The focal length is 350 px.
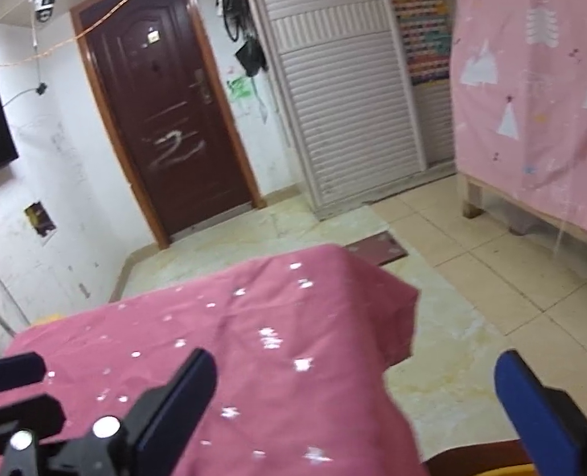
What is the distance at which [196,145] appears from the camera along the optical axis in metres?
2.477

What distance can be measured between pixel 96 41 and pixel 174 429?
282.7cm

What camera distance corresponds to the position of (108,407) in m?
0.259

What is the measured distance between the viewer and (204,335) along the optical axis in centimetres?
30.6

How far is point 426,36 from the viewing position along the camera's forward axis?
1.813 metres

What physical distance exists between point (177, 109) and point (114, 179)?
2.297 feet

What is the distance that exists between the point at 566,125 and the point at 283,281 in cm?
116.6

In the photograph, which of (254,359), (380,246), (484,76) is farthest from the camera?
(380,246)

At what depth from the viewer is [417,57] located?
6.128 feet

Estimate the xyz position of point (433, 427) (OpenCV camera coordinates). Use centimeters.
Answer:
(38.1, 53.9, 83.1)

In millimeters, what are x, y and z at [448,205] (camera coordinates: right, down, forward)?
(870, -197, 1842)

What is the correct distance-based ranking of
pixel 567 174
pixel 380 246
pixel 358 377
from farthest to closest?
pixel 380 246 > pixel 567 174 > pixel 358 377

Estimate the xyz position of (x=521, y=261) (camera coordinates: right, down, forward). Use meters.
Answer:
(0.961, 0.089, 1.261)

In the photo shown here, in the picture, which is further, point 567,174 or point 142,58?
point 142,58

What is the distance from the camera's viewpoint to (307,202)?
2294mm

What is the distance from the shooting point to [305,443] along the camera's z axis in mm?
183

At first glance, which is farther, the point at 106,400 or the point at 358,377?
the point at 106,400

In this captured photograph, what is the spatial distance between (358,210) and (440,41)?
1240 mm

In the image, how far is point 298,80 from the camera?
1.798m

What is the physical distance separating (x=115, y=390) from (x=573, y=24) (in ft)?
4.727

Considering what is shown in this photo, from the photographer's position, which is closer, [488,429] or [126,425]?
[126,425]

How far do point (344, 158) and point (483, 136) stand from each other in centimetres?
88.2

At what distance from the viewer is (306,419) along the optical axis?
0.649 feet
